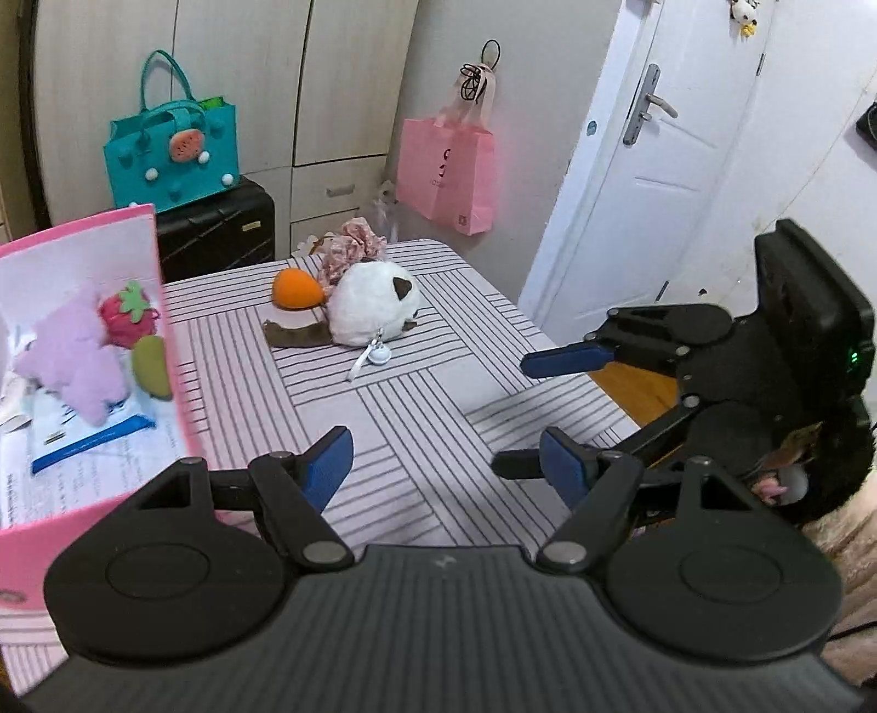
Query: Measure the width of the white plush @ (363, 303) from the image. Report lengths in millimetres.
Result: approximately 83 millimetres
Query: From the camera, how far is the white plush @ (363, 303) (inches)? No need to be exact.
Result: approximately 13 inches
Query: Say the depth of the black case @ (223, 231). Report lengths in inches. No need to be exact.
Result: approximately 31 inches
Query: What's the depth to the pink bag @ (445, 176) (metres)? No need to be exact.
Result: approximately 0.99 metres
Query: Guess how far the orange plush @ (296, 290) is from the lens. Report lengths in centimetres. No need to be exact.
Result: approximately 37 centimetres
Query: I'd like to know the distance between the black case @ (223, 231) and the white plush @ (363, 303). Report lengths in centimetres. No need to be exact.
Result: approximately 65 centimetres
